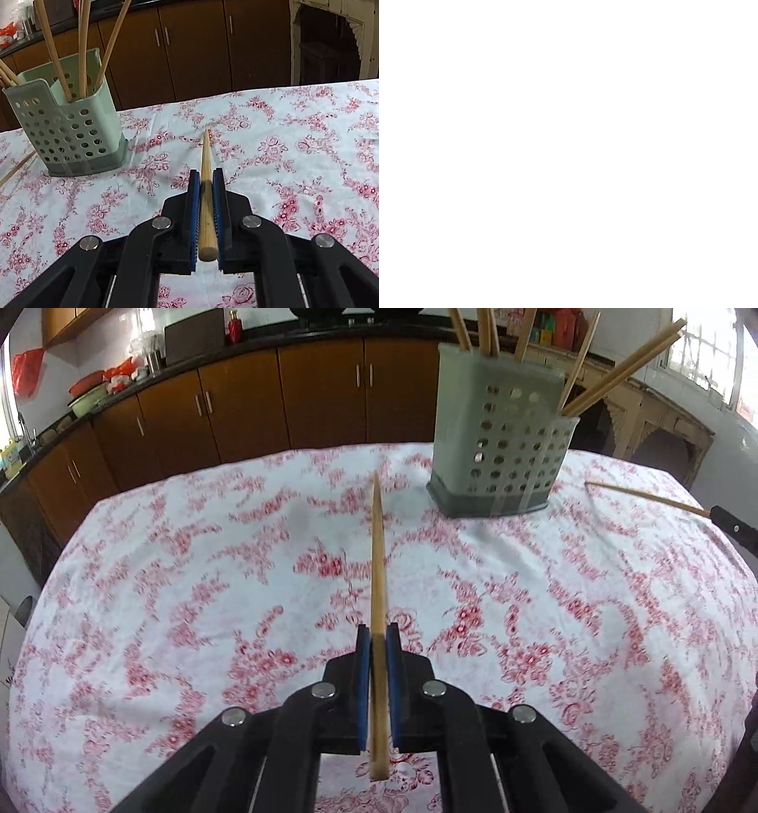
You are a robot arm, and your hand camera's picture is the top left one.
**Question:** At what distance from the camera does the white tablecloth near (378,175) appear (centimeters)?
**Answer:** 20.7 centimeters.

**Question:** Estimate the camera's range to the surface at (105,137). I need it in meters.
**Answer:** 0.274 meters.

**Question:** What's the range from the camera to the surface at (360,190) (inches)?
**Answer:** 7.9 inches.

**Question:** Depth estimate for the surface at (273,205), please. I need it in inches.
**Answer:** 8.6 inches.

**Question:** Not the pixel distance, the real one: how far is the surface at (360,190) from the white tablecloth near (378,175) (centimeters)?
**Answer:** 3.9 centimeters.

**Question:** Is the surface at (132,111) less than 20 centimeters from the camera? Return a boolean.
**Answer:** False

